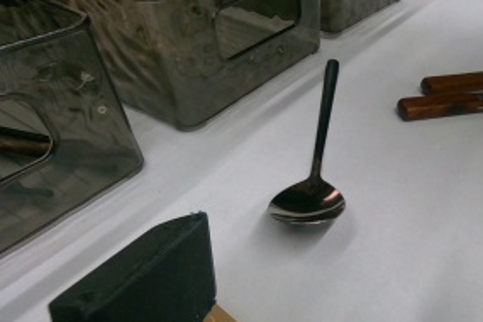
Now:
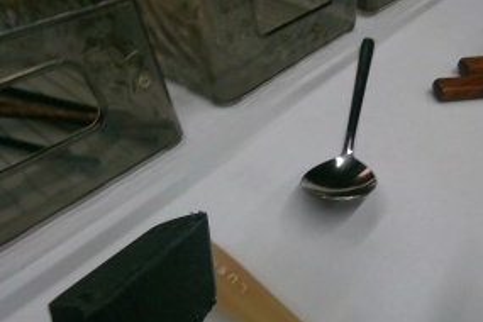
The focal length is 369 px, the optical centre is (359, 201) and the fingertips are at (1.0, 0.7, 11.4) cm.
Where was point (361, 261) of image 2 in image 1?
[332, 286]
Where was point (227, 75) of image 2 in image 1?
[190, 100]
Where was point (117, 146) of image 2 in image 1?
[73, 177]
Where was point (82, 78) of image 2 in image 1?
[31, 109]
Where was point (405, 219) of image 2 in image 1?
[375, 240]
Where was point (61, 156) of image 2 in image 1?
[11, 190]
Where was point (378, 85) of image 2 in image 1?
[344, 106]
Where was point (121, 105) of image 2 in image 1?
[77, 134]
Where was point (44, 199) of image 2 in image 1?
out of view
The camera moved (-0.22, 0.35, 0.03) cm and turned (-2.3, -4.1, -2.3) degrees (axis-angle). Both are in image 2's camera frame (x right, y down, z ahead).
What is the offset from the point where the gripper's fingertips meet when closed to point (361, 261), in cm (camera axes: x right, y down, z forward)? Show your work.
In image 1: (332, 286)
Lens distortion: small
Without the rotation = (332, 286) rotated by (2.3, 4.1, 2.3) degrees = (356, 270)
Shift in y = 270 - 261 = 9 px, too small to triangulate
Depth by eye ≈ 16.2 cm
Right of the camera = (x - centre x) · depth / focal length = (361 - 359) · 16.2 / 369 = 0.1 cm
Down from the camera = (y - centre y) · depth / focal length = (261 - 201) · 16.2 / 369 = 2.6 cm
Offset = (right, down, depth) - fingertips = (0.1, 2.6, 16.2) - (1.0, 0.7, 11.4) = (-0.9, 1.9, 4.8) cm
Between the fingers? no
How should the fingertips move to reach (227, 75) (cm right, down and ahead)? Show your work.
In image 1: (190, 100)
Lens distortion: small
Without the rotation = (190, 100) rotated by (2.3, 4.1, 2.3) degrees = (224, 81)
Shift in y = 81 - 75 = 6 px, too small to triangulate
Depth by eye ≈ 21.6 cm
Right of the camera = (x - centre x) · depth / focal length = (227 - 359) · 21.6 / 369 = -7.7 cm
Down from the camera = (y - centre y) · depth / focal length = (75 - 201) · 21.6 / 369 = -7.4 cm
Offset = (right, down, depth) - fingertips = (-7.7, -7.4, 21.6) - (1.0, 0.7, 11.4) = (-8.7, -8.1, 10.2) cm
Between the fingers? no
